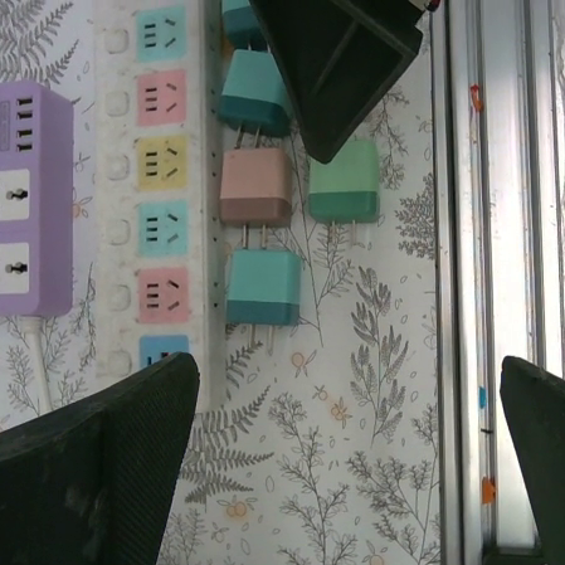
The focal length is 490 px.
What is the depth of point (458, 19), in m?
0.311
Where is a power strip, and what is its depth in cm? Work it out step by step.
Position in the image: (161, 261)
Opposite edges: (97, 206), (217, 205)
Apparent size = sqrt((217 - 97)^2 + (206 - 205)^2) = 120 px
Real size ≈ 7.9 cm
Distance = focal length * real size / apparent size = 490 * 7.9 / 120 = 32.3 cm
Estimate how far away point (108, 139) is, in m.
0.317
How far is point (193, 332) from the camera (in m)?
0.302
